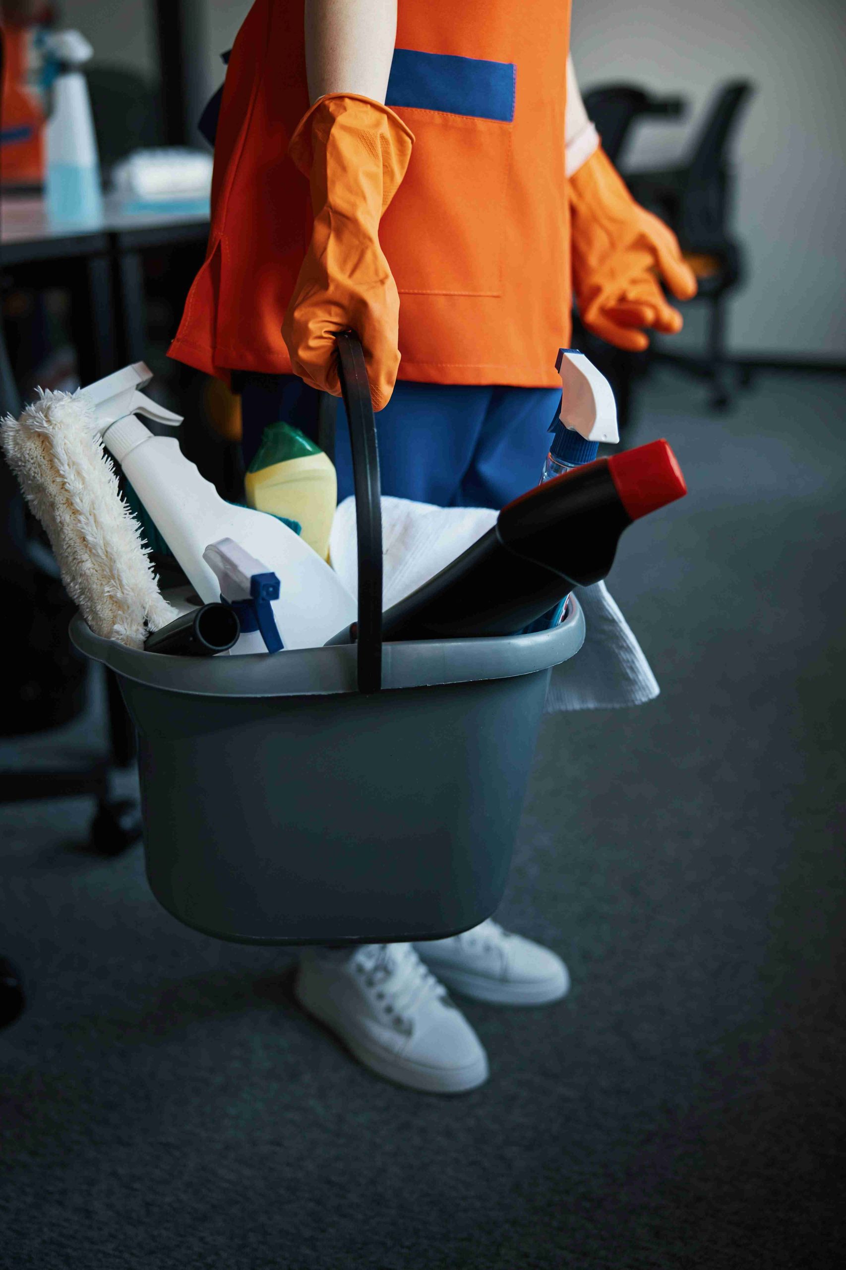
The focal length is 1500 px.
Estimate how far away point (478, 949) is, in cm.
159.3
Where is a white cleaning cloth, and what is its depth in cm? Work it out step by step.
Position in the image: (451, 538)
Endpoints: (342, 504), (657, 692)
Size in pixels = sqrt((657 - 342)**2 + (692 - 504)**2) = 367 px
True size ~ 28.7 cm
Distance = focal length * true size / size in pixels = 1500 * 28.7 / 367 = 117.3 cm
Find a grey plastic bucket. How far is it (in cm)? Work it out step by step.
Position in the image: (335, 763)
Endpoints: (198, 926), (574, 601)
Size in pixels = sqrt((574 - 198)**2 + (926 - 601)**2) = 497 px
True size ~ 34.2 cm
Distance = focal length * true size / size in pixels = 1500 * 34.2 / 497 = 103.2 cm
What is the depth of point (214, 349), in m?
1.21
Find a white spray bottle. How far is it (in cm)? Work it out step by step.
Position in the image: (213, 517)
Endpoints: (87, 388), (333, 634)
Size in pixels = sqrt((333 - 87)**2 + (634 - 388)**2) = 348 px
True size ~ 25.2 cm
Distance = focal length * true size / size in pixels = 1500 * 25.2 / 348 = 108.6 cm
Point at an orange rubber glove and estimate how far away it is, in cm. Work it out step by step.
Position in the image: (348, 241)
Endpoints: (338, 394), (353, 96)
Size in pixels = sqrt((353 - 338)**2 + (394 - 96)**2) = 298 px
True size ~ 20.8 cm
Distance = focal length * true size / size in pixels = 1500 * 20.8 / 298 = 104.7 cm
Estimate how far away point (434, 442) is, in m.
1.29
